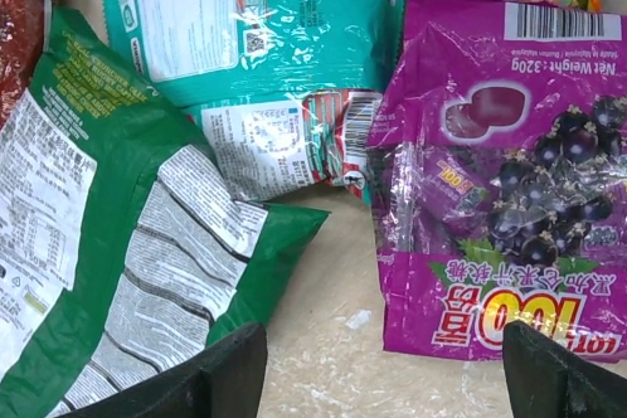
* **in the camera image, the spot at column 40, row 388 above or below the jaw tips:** below
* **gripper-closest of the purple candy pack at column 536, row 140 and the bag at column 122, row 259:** purple candy pack
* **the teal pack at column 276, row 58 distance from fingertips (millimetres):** 161
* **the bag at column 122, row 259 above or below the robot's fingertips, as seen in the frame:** above
